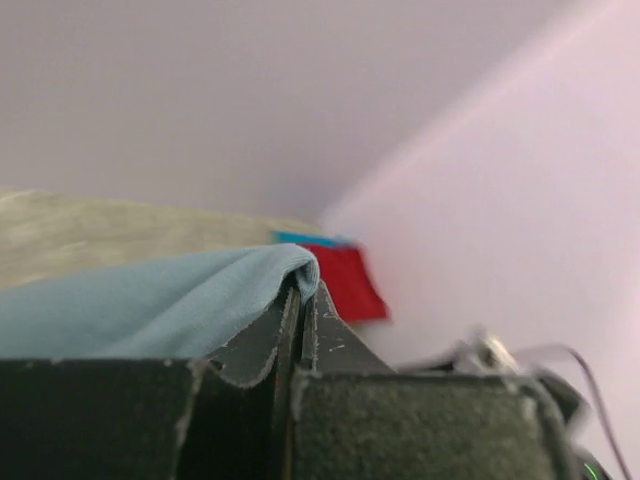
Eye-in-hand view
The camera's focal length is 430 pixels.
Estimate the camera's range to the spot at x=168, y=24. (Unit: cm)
I'd say 49 cm.

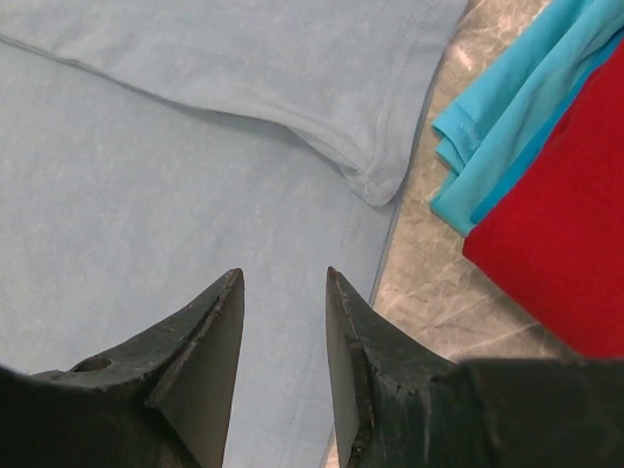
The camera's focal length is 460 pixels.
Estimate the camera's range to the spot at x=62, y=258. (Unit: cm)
I'd say 25 cm.

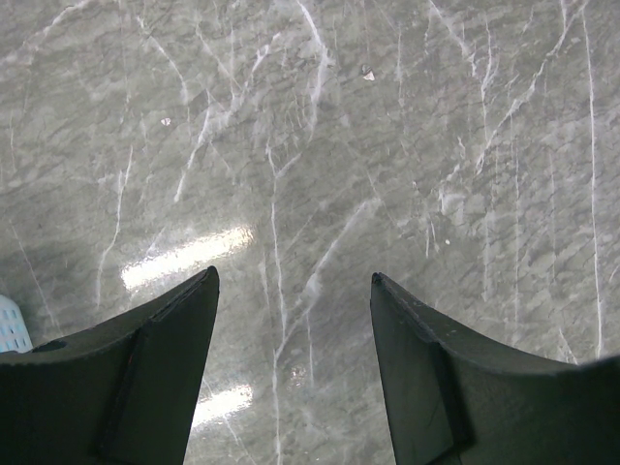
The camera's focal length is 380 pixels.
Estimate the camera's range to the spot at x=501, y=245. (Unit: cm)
I'd say 33 cm.

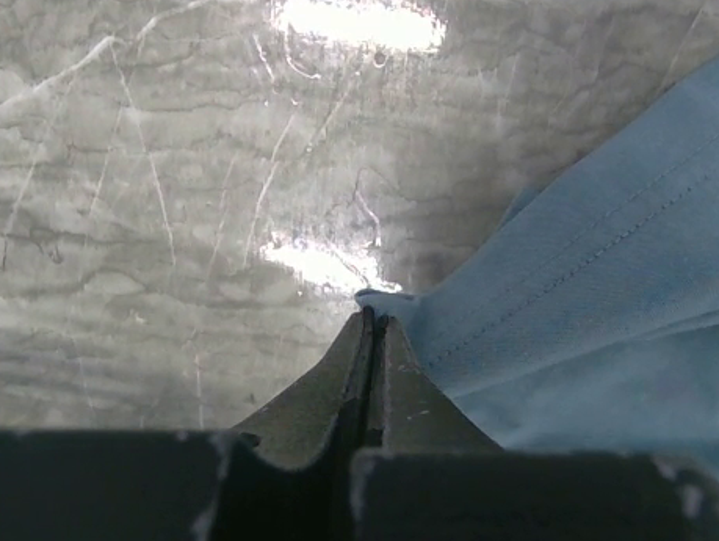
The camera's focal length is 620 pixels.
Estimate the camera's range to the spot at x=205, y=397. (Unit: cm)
I'd say 21 cm.

